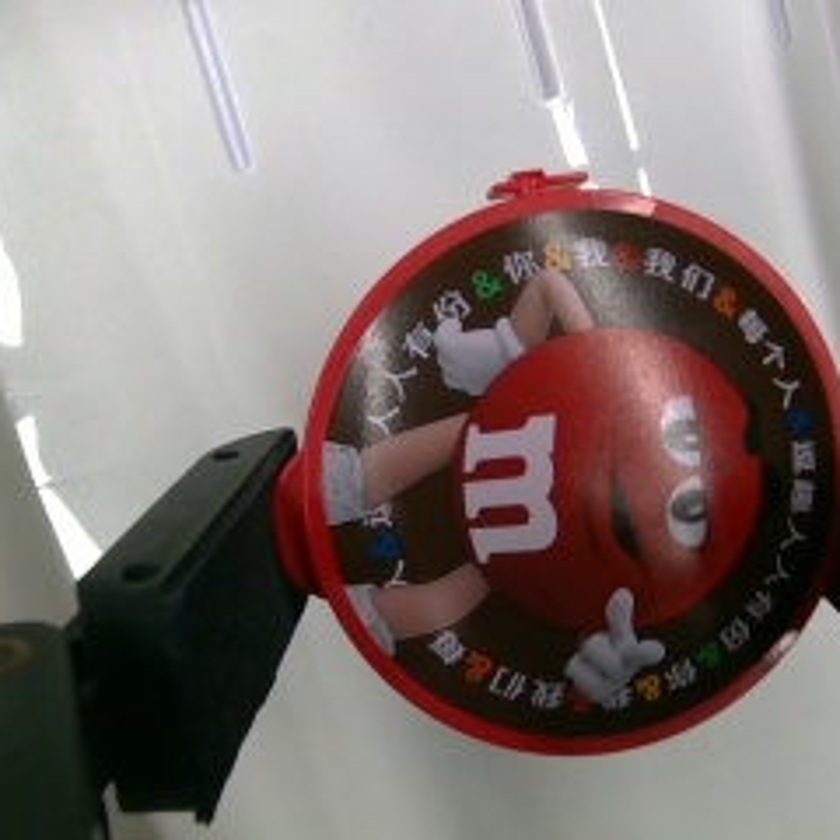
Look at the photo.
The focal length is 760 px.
Operator: From this photo, how wide is the round candy can at (568,491) in centimeters?
Robot: 5.7 cm
Operator: How far is the round candy can at (568,491) from me, looking through this camera in centimeters?
Robot: 7.8 cm
